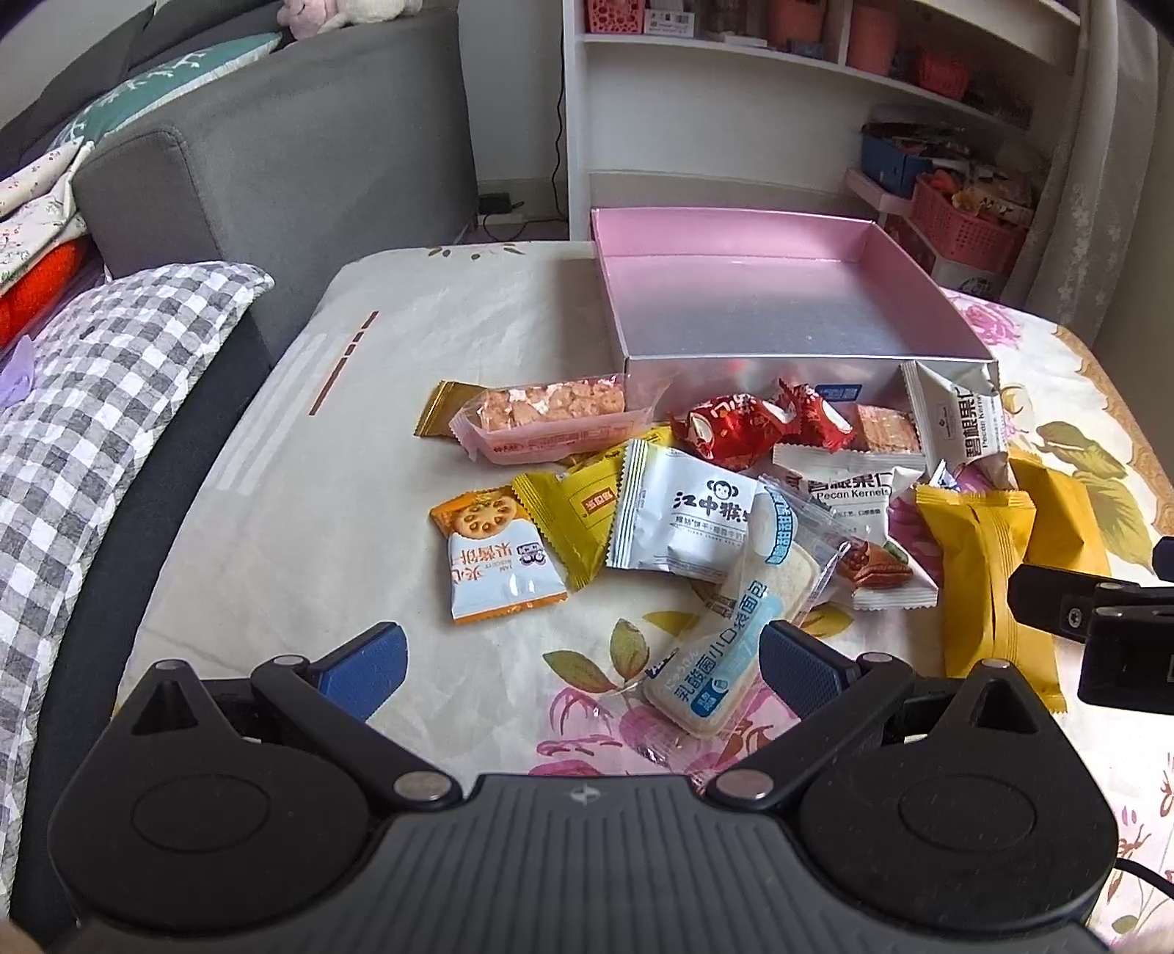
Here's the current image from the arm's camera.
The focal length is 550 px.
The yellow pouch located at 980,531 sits 19.9 cm from the camera.
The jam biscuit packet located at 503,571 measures 4.2 cm across.
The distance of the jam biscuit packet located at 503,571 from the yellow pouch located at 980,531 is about 21.8 cm.
